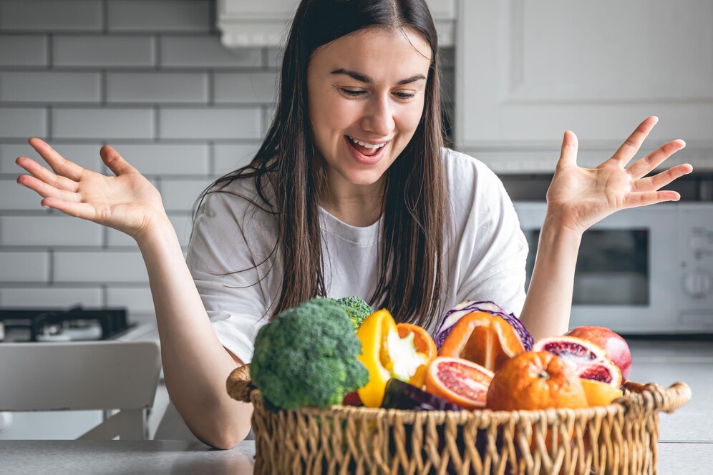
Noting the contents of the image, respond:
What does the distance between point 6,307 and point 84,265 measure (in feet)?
0.90

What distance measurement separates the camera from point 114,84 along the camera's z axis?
2.24 meters

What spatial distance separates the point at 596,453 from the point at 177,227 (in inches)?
73.8

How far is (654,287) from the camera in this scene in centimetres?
199

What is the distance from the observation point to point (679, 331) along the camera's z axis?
1995 mm

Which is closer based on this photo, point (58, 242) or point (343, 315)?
point (343, 315)

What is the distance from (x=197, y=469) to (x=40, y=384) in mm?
566

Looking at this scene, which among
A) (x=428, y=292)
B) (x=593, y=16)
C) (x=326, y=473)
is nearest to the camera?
(x=326, y=473)

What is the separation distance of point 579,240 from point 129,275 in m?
1.64

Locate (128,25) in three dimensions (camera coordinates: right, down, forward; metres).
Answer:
(-0.71, -0.66, 2.22)

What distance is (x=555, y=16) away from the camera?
1.92 metres

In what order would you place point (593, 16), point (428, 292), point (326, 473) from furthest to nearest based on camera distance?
point (593, 16)
point (428, 292)
point (326, 473)

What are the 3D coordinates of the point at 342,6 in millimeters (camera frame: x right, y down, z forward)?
(-20, -338, 1041)

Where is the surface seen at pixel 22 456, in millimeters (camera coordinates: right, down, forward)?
(-370, 243, 791)

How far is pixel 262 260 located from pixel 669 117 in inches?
52.3

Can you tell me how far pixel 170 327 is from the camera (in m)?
0.86

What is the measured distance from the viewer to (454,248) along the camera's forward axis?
1.21 metres

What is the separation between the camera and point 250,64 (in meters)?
2.23

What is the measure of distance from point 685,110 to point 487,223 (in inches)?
41.4

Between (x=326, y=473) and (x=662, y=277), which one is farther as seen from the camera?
(x=662, y=277)

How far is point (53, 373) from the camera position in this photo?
1.18 m

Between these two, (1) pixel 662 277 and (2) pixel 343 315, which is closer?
(2) pixel 343 315

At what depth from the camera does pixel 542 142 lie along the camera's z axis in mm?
1953
